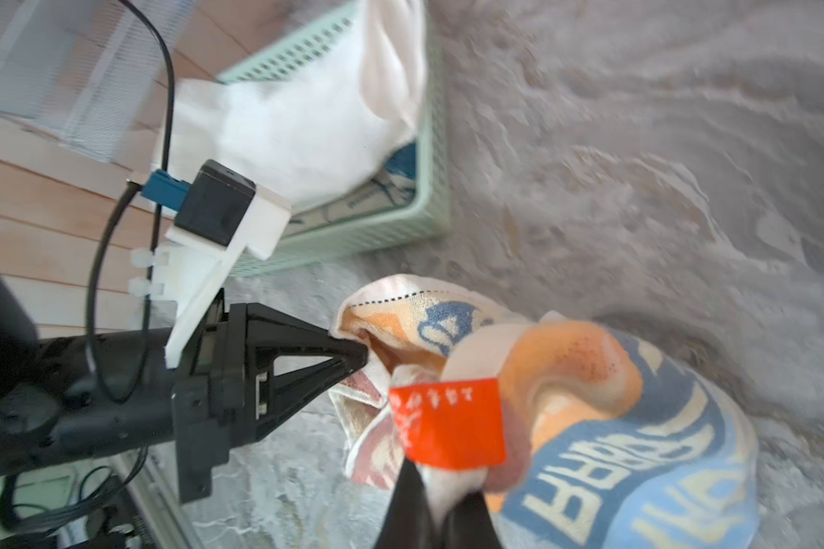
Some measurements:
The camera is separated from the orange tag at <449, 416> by 0.068 m.
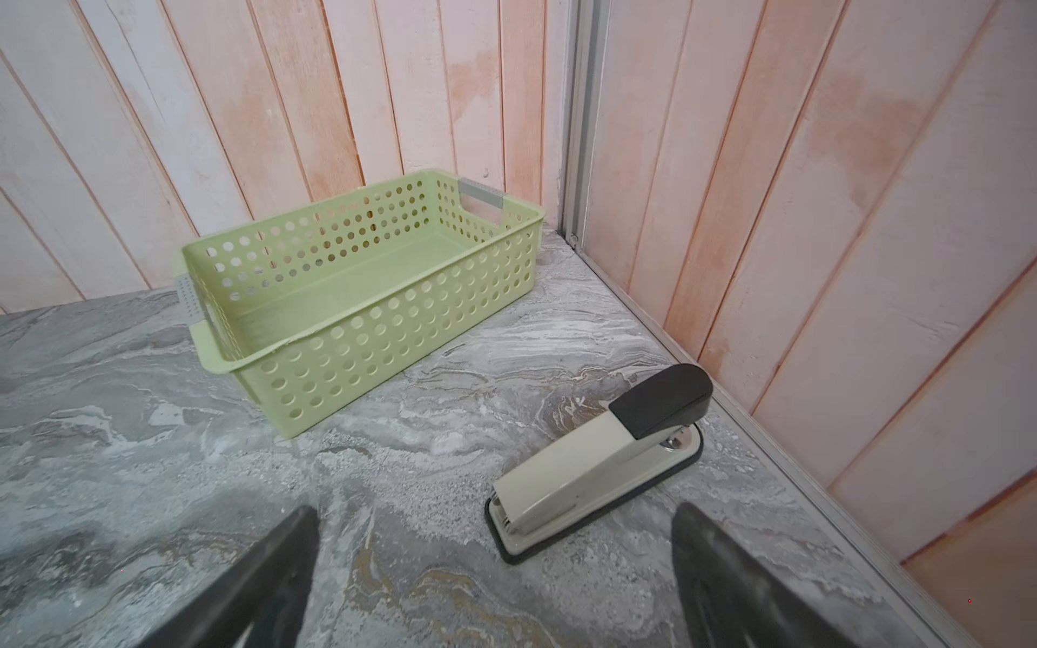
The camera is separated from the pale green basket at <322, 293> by 0.405 m.
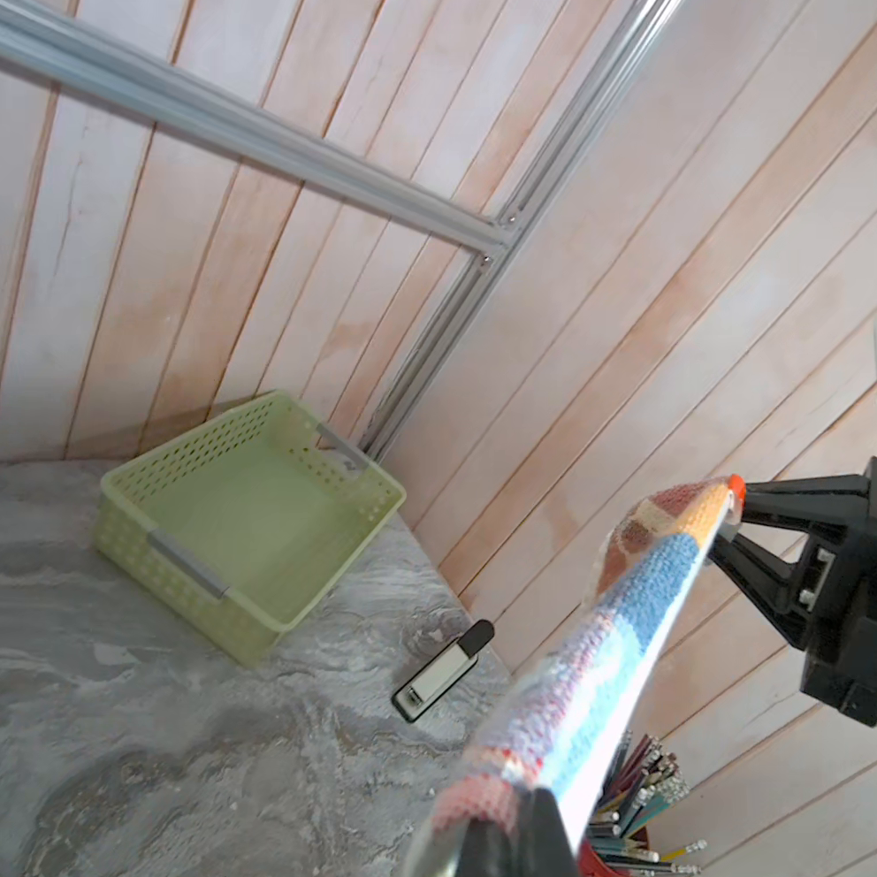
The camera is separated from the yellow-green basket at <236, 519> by 0.683 m.
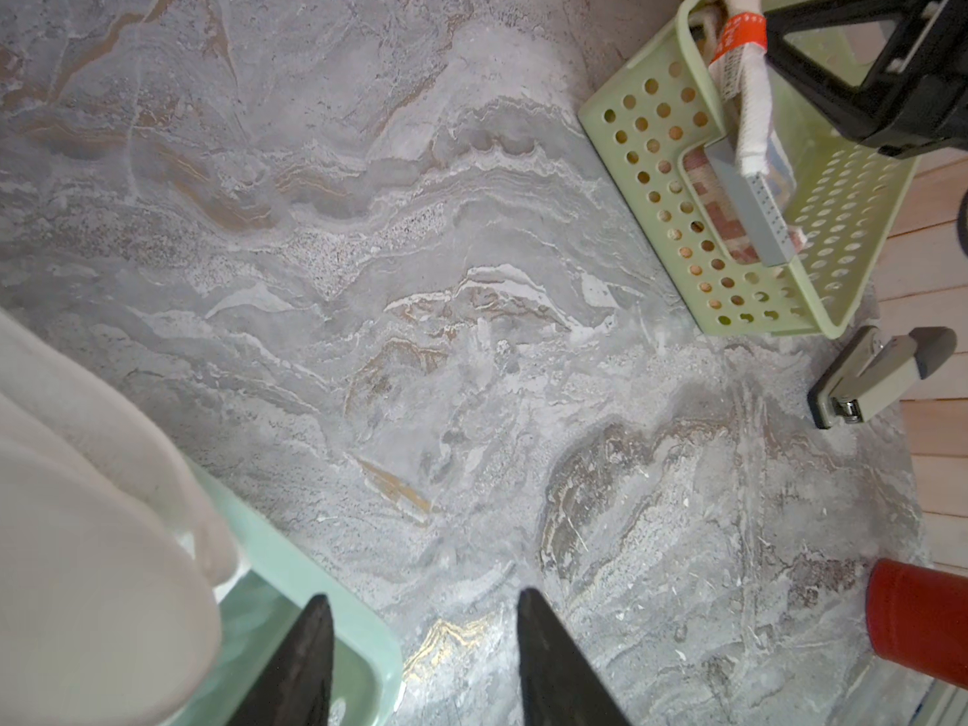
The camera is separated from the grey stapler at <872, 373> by 0.402 m.
